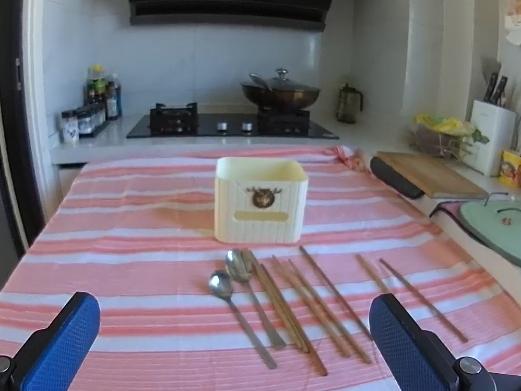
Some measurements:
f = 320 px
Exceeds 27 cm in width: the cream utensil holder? no
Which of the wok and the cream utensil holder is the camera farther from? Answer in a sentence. I think the wok.
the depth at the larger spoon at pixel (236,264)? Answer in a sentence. That's 50 cm.
